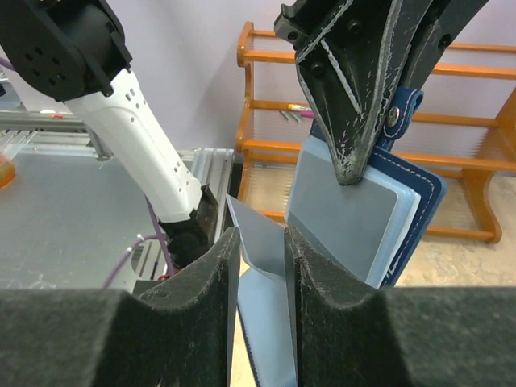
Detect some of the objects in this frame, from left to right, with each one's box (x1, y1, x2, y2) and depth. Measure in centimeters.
orange object: [0, 153, 15, 189], 65.4 cm
wooden shelf: [236, 22, 516, 243], 58.4 cm

